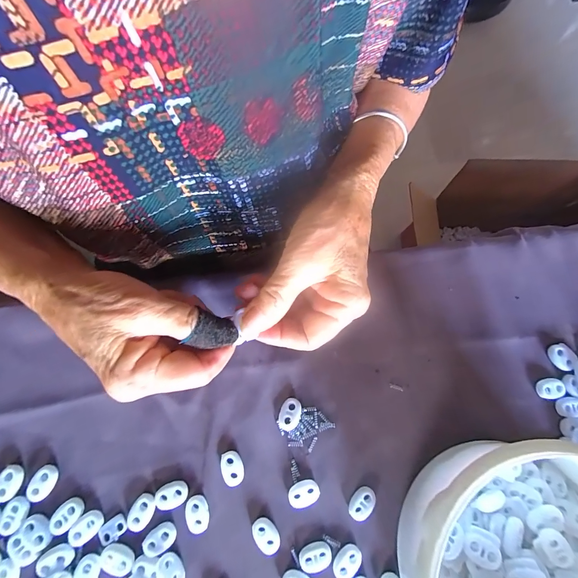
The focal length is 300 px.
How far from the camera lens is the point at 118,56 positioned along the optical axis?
128mm

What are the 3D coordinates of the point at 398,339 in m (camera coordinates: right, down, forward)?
(0.089, 0.042, 0.248)

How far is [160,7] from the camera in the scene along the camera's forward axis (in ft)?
0.39

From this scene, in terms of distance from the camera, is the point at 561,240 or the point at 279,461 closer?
the point at 279,461

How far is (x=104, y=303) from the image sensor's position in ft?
0.54

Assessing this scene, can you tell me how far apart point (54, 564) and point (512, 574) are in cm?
29.1

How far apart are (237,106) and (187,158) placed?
0.05m

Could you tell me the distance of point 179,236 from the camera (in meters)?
0.24

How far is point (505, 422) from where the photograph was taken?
23.4 cm

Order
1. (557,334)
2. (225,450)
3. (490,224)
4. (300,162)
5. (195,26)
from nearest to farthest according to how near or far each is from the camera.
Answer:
(195,26) → (300,162) → (225,450) → (557,334) → (490,224)

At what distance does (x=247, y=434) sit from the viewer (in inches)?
8.98

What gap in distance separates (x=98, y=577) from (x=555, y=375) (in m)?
0.37

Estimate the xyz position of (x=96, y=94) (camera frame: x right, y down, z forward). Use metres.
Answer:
(-0.087, -0.088, 0.137)

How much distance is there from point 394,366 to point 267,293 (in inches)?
5.06

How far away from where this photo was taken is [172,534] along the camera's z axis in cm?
20.8

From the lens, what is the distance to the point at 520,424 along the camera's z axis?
0.766 feet

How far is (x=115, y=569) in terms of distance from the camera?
201mm

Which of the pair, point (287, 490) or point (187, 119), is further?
point (287, 490)

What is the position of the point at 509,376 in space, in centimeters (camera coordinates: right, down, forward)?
(18.0, 7.2, 24.6)

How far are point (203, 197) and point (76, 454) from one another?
0.21 m

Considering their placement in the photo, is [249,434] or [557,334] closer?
[249,434]

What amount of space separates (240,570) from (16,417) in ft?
0.65

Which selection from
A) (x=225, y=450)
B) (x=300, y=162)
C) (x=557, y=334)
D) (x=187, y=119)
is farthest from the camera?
(x=557, y=334)
